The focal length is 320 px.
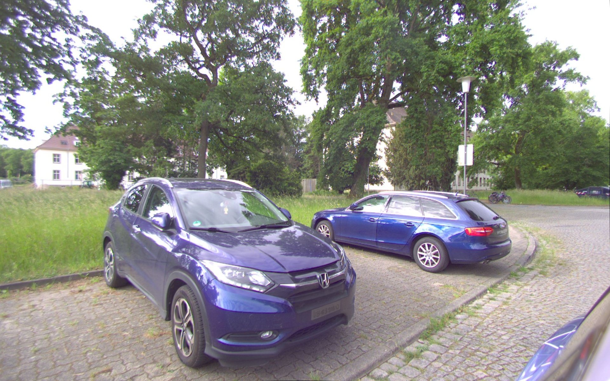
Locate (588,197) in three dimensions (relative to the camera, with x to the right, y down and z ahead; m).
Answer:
(26.77, 0.91, 29.35)

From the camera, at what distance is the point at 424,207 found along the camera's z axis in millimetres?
7300

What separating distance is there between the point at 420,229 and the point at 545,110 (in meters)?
51.3

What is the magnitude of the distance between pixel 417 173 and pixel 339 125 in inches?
802

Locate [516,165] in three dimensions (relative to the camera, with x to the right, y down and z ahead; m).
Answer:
(31.52, -3.06, 46.17)

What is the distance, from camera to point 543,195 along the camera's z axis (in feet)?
97.9

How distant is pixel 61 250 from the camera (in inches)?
213

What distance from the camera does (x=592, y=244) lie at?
8495 millimetres

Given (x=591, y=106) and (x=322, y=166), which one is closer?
(x=322, y=166)

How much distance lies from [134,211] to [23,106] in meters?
23.3

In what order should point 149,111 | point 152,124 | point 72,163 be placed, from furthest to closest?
point 72,163 > point 149,111 > point 152,124

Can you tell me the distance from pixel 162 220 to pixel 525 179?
5477 centimetres

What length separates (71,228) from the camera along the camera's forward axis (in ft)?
19.9

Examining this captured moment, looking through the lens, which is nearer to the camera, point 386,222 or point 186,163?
point 386,222

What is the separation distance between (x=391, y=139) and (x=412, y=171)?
289 inches

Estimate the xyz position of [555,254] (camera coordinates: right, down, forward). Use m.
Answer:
(5.92, 1.52, 7.35)

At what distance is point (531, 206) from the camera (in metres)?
23.8

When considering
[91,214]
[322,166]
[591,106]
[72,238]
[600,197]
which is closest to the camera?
[72,238]

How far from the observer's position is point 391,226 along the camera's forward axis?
6495 millimetres

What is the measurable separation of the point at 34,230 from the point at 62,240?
0.47 m

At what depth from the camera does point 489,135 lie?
51664 millimetres

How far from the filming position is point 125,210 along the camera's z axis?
4296 mm

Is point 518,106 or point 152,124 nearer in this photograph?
point 152,124
